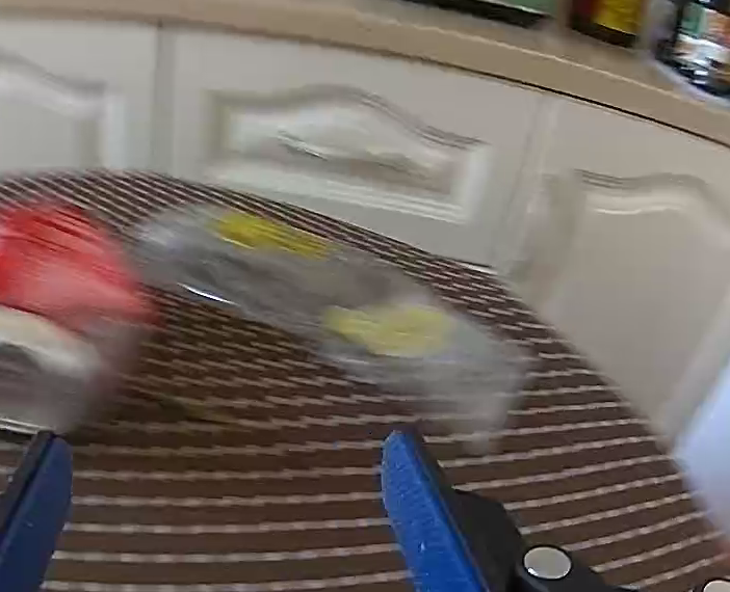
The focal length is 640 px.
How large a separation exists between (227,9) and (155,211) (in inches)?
12.77

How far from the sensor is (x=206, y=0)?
583mm

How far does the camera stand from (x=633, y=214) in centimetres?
71.3

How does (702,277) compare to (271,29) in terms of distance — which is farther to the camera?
(702,277)

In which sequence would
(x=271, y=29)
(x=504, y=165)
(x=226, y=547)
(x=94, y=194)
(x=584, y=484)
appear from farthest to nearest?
(x=504, y=165), (x=271, y=29), (x=94, y=194), (x=584, y=484), (x=226, y=547)

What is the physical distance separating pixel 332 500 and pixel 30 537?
157 mm

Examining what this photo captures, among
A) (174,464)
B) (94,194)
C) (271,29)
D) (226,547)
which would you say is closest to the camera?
(226,547)

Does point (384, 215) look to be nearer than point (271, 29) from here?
No

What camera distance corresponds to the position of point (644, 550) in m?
0.23

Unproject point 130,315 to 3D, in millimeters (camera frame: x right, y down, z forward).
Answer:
(-93, 8, 245)

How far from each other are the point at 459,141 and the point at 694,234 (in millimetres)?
328

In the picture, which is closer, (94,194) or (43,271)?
(43,271)

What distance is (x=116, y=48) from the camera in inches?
24.05

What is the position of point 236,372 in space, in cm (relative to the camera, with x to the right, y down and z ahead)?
(-5.5, 3.3, 27.4)

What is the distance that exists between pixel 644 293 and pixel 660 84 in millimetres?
260

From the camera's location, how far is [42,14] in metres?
0.58

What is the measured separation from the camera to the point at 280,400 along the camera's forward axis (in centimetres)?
26.5

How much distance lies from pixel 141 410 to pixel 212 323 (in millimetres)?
65

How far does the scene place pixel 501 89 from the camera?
2.087ft

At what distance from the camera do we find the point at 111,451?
22.3 cm

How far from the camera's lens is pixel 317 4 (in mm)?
618

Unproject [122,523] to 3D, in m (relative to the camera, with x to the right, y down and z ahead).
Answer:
(-0.080, 0.079, 0.199)
